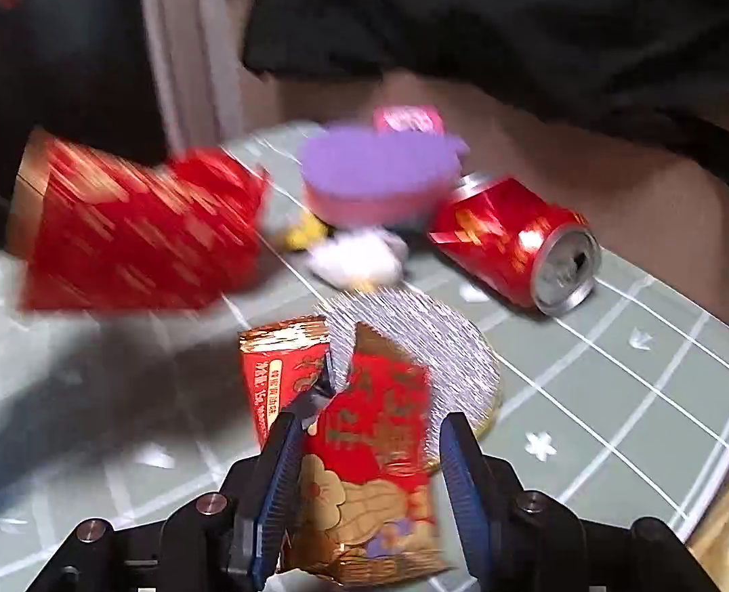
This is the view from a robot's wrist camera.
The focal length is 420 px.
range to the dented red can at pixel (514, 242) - 8.2 inches
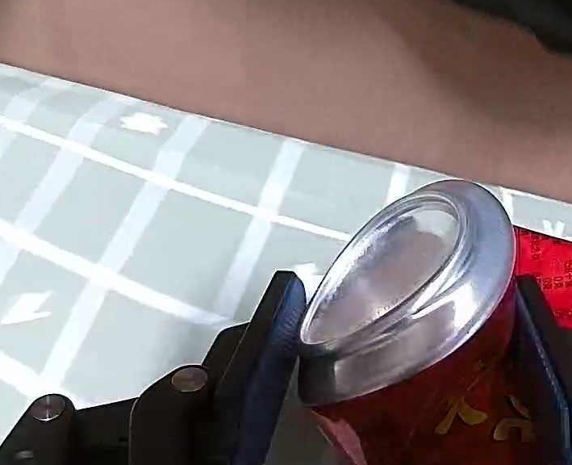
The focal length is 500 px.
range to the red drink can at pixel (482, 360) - 3.5 inches
